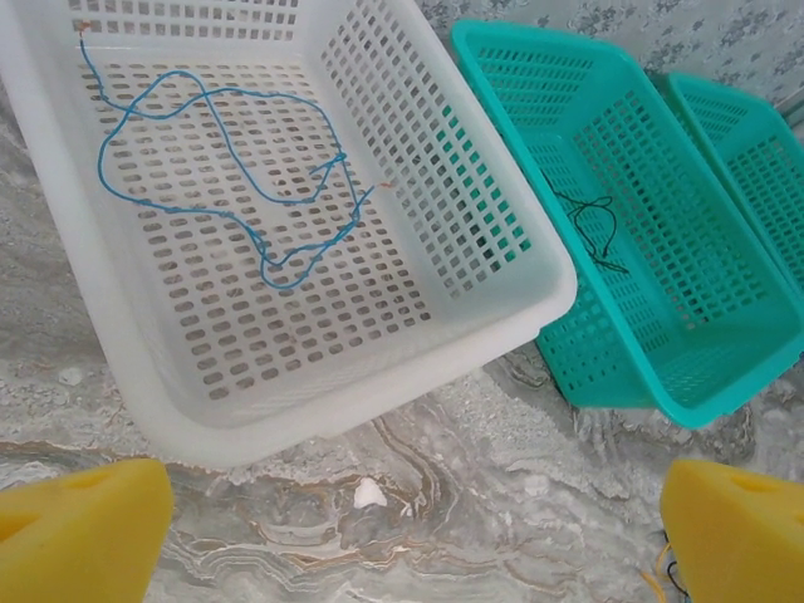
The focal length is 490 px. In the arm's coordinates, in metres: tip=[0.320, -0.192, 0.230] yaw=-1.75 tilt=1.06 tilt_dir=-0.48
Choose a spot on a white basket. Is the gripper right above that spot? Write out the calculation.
White basket: pixel (235, 369)
Spot straight below the gripper: (227, 556)
Offset right in the image ≈ -0.015 m
Offset up in the image ≈ 0.098 m
Image right, in the arm's axes = (cos(yaw), sin(yaw)) = (cos(-1.75), sin(-1.75)) = (-0.178, -0.984)
Image up, in the arm's axes = (-sin(yaw), cos(yaw)) = (0.984, -0.178)
Move = offset right × image right + offset up × image up = -0.015 × (-0.178, -0.984) + 0.098 × (0.984, -0.178) = (0.099, -0.003) m
Target = tip + move = (0.320, -0.192) + (0.099, -0.003) = (0.419, -0.195) m
Length of the move = √(0.099² + (-0.003)²) = 0.099 m
Lined up (within 0.02 m)? 0.099 ≥ 0.02, so no
